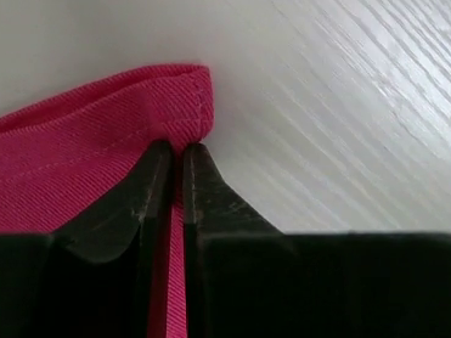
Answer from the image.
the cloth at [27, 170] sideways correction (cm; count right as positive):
-5.0
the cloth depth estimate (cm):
15.4
